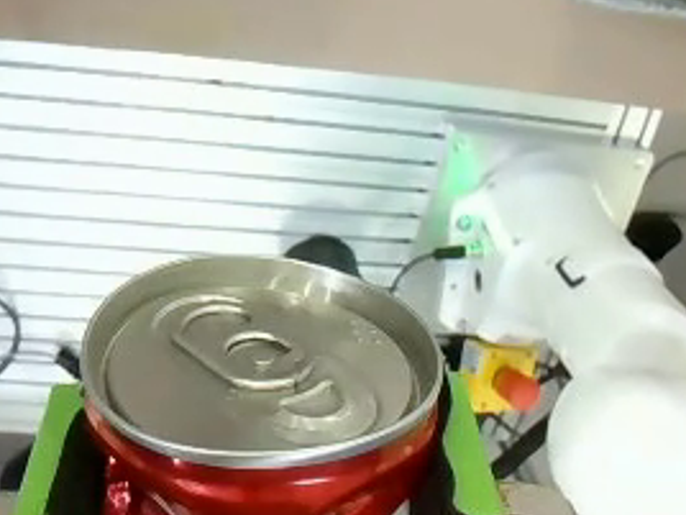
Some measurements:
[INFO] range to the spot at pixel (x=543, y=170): 88.6 centimetres.
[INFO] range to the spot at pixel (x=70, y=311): 88.5 centimetres.
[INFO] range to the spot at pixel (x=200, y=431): 11.9 centimetres.
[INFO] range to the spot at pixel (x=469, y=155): 88.5 centimetres.
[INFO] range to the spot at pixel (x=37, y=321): 88.0 centimetres.
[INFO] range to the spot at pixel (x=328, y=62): 64.6 centimetres.
